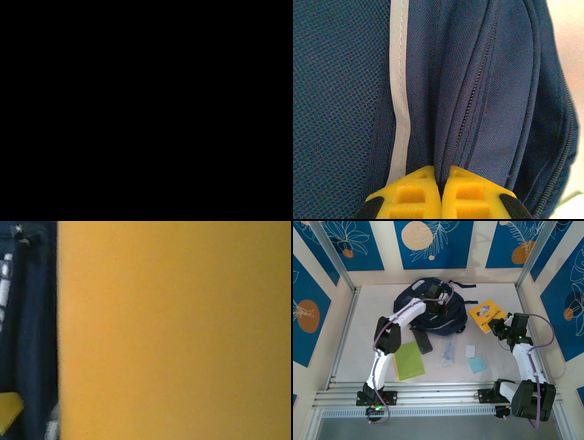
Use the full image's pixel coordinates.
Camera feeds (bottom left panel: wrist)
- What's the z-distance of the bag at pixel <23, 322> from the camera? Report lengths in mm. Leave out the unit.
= 406
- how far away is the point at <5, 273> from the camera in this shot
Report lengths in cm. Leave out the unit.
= 47.2
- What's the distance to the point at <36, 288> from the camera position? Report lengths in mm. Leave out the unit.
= 384
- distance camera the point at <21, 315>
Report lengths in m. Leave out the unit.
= 0.413
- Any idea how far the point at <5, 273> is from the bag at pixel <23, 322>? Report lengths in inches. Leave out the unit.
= 4.0
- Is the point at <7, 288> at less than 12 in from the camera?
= nope
